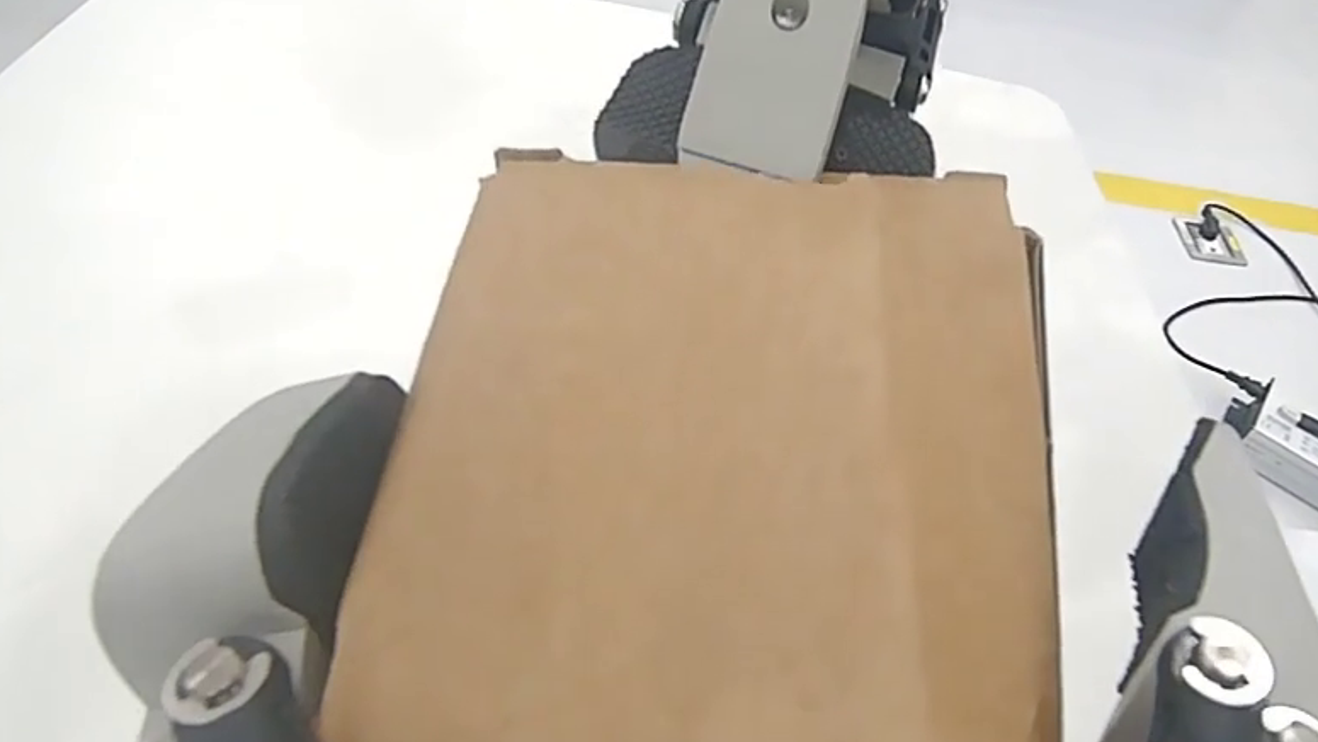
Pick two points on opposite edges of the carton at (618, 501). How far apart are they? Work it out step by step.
Physical size ≈ 8.1 cm
Edges: (378, 494), (1053, 516)
Size in pixels = √((1053 - 378)² + (516 - 494)²) = 675 px
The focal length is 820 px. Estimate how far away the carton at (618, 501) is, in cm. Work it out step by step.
Distance = focal length × physical size / size in pixels = 820 × 8.1 / 675 = 9.8 cm
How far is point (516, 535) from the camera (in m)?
0.095
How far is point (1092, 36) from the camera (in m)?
2.129
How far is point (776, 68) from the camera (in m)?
0.124
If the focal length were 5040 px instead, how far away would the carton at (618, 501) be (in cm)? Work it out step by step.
Distance = focal length × physical size / size in pixels = 5040 × 8.1 / 675 = 60.5 cm
